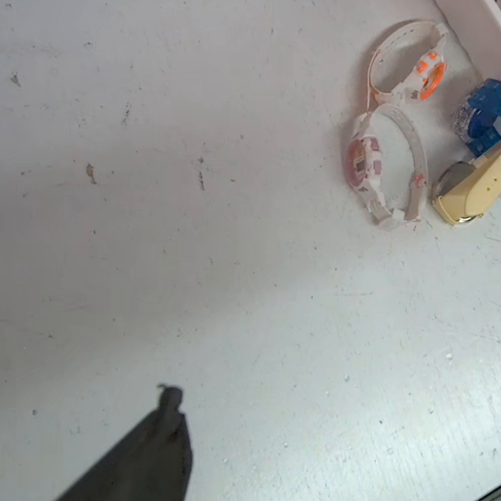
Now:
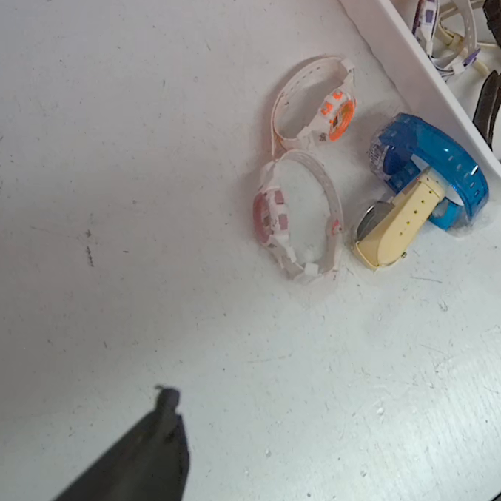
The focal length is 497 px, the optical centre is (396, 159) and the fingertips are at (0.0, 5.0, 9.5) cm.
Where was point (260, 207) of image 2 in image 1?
[355, 153]
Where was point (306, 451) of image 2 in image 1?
[380, 381]
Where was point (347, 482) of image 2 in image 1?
[415, 416]
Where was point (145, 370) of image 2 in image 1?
[244, 288]
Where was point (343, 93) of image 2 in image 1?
[437, 54]
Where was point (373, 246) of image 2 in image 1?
[458, 201]
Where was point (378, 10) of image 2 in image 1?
out of view
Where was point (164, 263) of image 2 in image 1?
[265, 195]
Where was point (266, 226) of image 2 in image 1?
[360, 171]
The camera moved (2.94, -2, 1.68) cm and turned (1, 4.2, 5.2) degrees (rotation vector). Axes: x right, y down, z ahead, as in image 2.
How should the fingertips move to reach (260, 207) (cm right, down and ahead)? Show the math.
Match in image 1: (355, 153)
Lens distortion: small
With the camera's turn undone = (355, 153) rotated by (-1, -4.2, -5.2) degrees = (318, 167)
Parallax in x = 318 - 260 = 58 px
Pixels from centre = 318 - 396 = -78 px
Depth = (focal length · move right - pixels from centre · move ahead) / parallax = (497 · 2.94 - (-78) · 1.68) / 58 = (1461.18 - (-131.04)) / 58 = 1592.22 / 58 = 27.5 cm
Right of the camera = (x - centre x) · depth / focal length = (260 - 396) · 27.5 / 497 = -7.5 cm
Down from the camera = (y - centre y) · depth / focal length = (207 - 159) · 27.5 / 497 = 2.7 cm
From the fingertips = (right, down, depth) - fingertips = (-7.5, 2.7, 27.5) - (0.0, 5.0, 9.5) = (-7.5, -2.3, 18.0) cm
Would closing now pinch that exact spot? no
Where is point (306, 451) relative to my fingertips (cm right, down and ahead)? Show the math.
Match in image 1: (380, 381)
Lens distortion: small
With the camera's turn undone = (380, 381) rotated by (-1, -4.2, -5.2) degrees = (364, 395)
Parallax in x = 364 - 306 = 58 px
Pixels from centre = 364 - 396 = -32 px
Depth = (focal length · move right - pixels from centre · move ahead) / parallax = (497 · 2.94 - (-32) · 1.68) / 58 = (1461.18 - (-53.76)) / 58 = 1514.94 / 58 = 26.1 cm
Right of the camera ≈ -4.7 cm
Down from the camera ≈ 14.4 cm
From the fingertips = (right, down, depth) - fingertips = (-4.7, 14.4, 26.1) - (0.0, 5.0, 9.5) = (-4.7, 9.4, 16.6) cm
Would closing now pinch that exact spot? no
